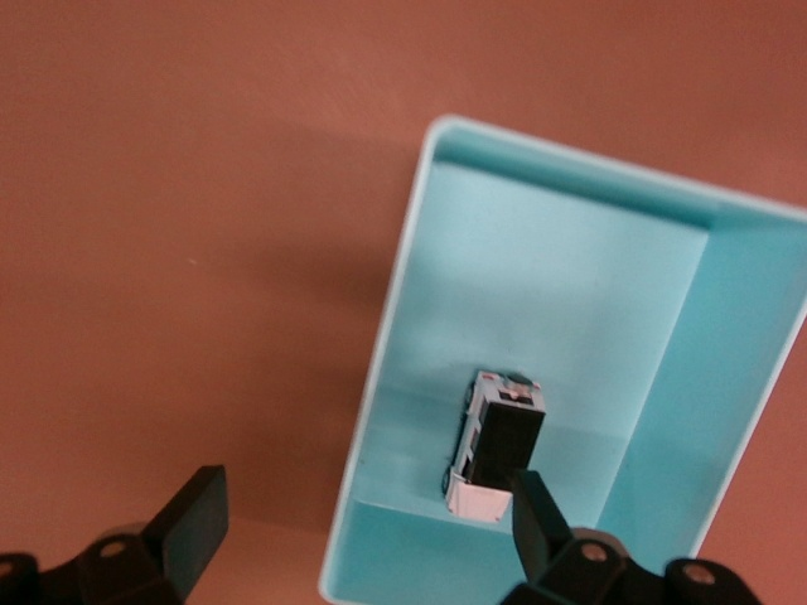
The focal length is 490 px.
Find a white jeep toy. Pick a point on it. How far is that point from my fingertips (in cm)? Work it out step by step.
Where the fingertips would meet: pixel (374, 482), depth ≈ 16.4 cm
White jeep toy: pixel (496, 445), depth ≈ 35.3 cm
Forward = object depth - fingertip depth = 35.3 - 16.4 = 18.9 cm
Right of the fingertips ≈ 7.6 cm
Down from the fingertips ≈ 4.2 cm
Distance = sqrt(forward^2 + right^2 + down^2) = sqrt(18.9^2 + 7.6^2 + 4.2^2) = 20.8 cm
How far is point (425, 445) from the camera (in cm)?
41.2
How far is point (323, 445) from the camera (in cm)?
41.2
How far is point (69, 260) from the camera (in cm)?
37.3
